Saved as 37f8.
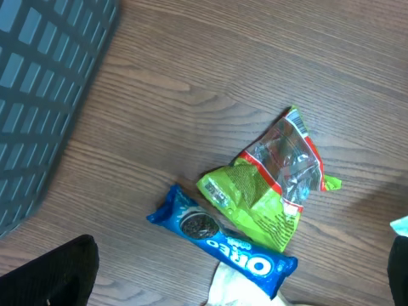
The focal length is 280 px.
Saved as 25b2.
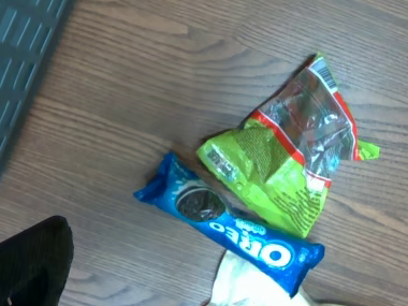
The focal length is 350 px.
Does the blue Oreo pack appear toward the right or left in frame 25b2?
right

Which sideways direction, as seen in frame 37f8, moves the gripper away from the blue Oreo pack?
left

